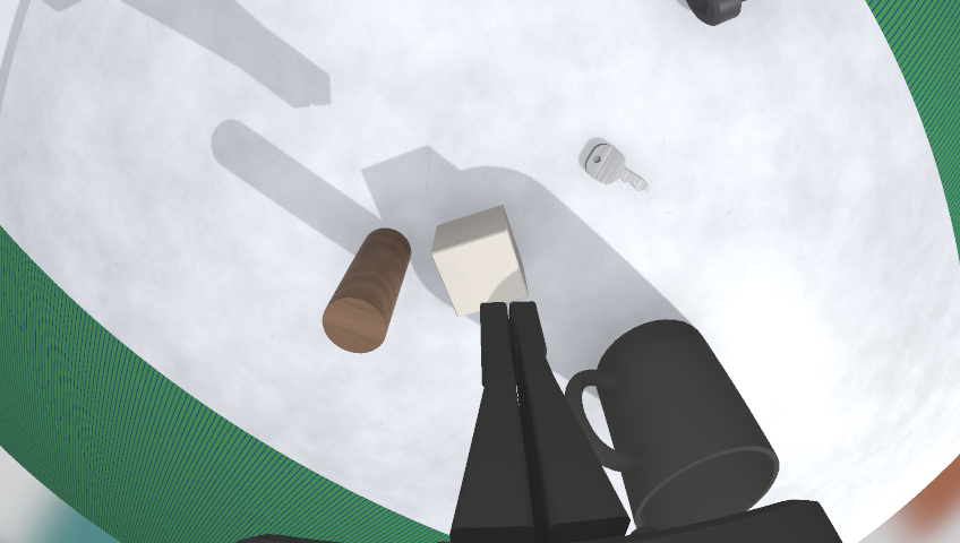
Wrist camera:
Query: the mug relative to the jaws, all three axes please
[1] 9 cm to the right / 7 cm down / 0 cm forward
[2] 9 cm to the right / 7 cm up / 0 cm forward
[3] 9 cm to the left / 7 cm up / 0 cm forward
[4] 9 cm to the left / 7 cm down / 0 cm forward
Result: 1
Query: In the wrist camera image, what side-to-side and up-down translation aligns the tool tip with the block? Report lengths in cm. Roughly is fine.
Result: 1 cm to the left / 0 cm up
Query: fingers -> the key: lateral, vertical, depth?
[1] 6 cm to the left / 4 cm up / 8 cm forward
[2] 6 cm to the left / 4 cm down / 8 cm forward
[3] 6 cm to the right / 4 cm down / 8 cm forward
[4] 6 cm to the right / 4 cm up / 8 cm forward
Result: 4
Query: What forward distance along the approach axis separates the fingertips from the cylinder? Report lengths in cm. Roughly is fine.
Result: 2 cm
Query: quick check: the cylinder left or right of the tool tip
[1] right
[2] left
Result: 2
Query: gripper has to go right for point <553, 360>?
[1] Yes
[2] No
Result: 1
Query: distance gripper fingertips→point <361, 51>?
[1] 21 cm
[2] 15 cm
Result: 2
